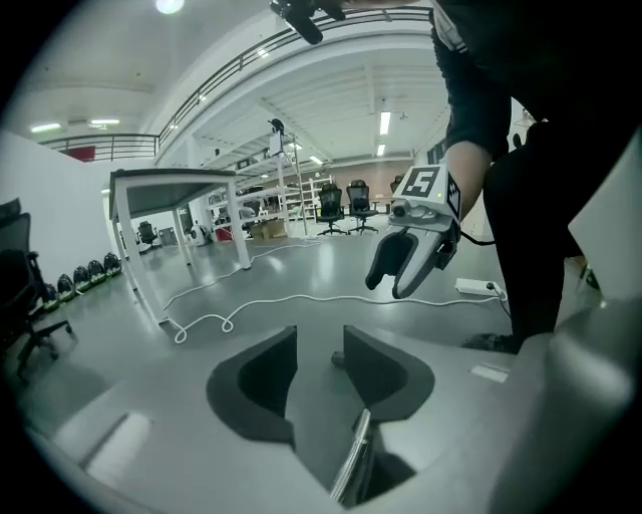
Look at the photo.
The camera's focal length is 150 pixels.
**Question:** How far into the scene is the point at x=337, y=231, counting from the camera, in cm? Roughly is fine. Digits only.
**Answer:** 329

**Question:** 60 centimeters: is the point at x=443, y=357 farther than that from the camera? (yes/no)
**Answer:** No.

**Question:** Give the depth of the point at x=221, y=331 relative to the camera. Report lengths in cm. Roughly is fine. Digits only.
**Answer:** 54

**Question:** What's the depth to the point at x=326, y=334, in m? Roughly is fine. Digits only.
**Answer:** 0.51

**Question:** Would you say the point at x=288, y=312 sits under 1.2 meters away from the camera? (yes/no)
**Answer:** Yes.

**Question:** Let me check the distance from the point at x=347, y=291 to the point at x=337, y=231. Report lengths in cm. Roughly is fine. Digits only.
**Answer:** 264

